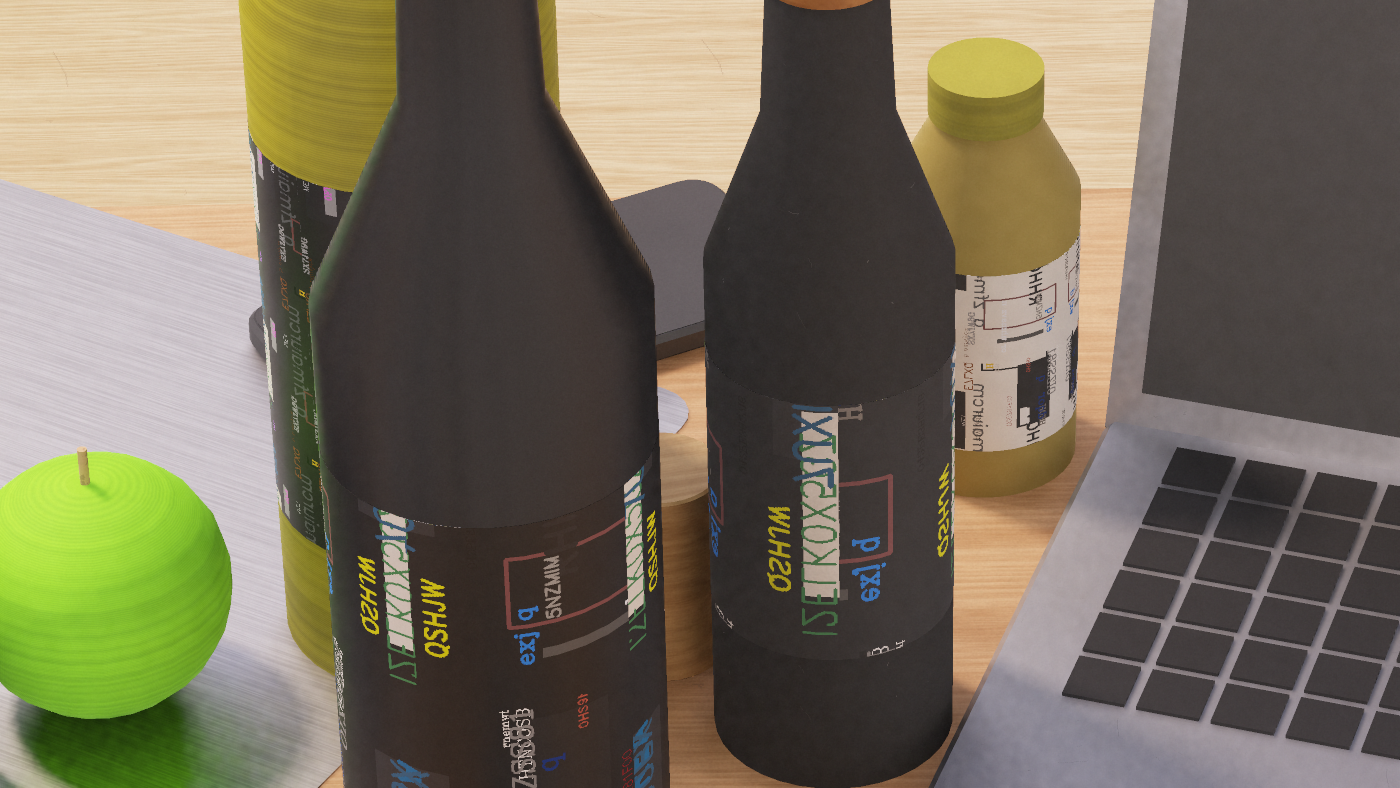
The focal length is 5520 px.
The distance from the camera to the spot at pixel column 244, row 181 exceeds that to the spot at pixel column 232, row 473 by 1.68 m.
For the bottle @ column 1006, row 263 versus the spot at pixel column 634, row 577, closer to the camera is the spot at pixel column 634, row 577.
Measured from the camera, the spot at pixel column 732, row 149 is 3.17 m away.
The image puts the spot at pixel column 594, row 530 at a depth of 1.21 m.
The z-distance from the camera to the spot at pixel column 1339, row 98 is 1.43 m.
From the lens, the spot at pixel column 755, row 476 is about 1.32 m away.
